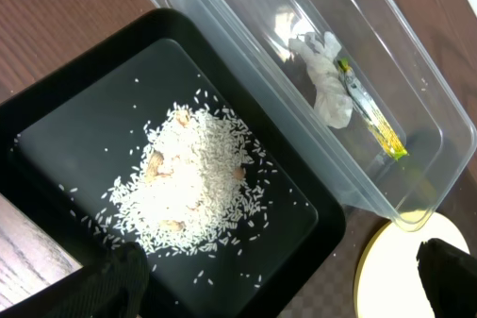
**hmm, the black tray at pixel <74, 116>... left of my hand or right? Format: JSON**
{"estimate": "left"}

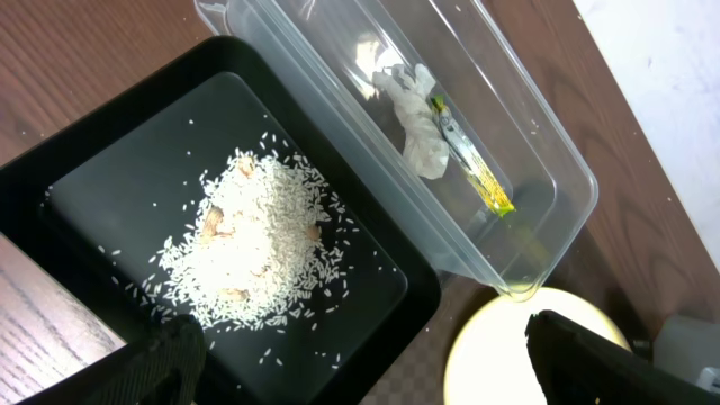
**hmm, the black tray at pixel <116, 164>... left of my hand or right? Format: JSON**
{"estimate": "left"}

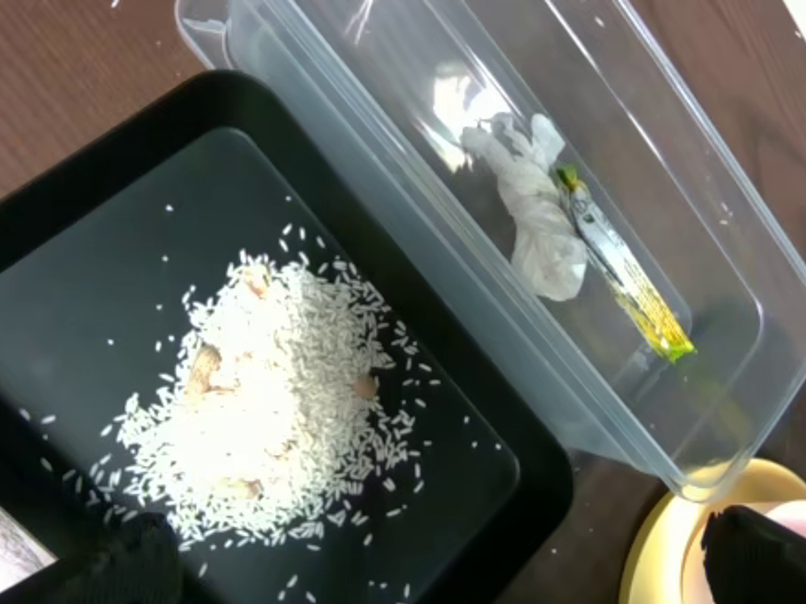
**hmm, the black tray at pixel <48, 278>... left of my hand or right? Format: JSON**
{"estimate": "left"}

